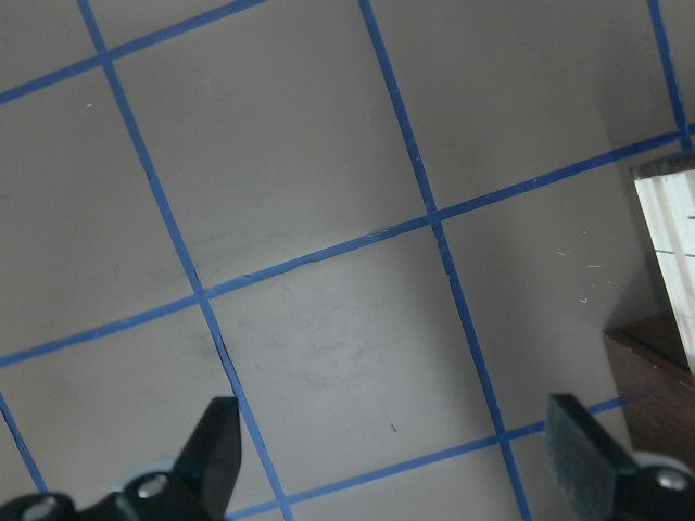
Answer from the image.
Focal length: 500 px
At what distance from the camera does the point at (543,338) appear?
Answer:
48.8cm
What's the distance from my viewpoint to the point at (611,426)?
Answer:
49.8cm
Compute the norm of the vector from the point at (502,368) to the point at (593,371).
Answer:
8.9cm
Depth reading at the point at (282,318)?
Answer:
49.1cm
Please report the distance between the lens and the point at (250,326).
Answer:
49.3cm
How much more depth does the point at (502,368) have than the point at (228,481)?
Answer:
35.9cm
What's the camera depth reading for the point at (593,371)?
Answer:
49.2cm
